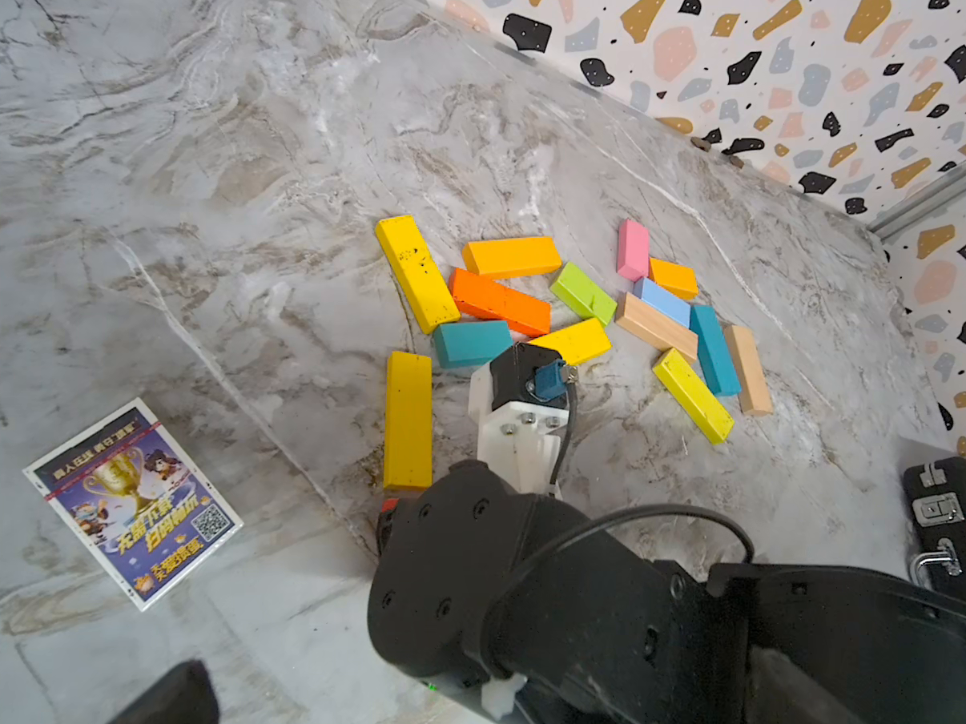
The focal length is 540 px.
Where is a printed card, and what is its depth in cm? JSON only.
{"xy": [131, 504], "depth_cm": 27.9}
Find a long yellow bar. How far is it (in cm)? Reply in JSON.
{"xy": [408, 419], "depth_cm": 36.6}
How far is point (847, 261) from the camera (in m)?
0.753
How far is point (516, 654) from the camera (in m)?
0.125
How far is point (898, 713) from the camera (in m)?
0.122
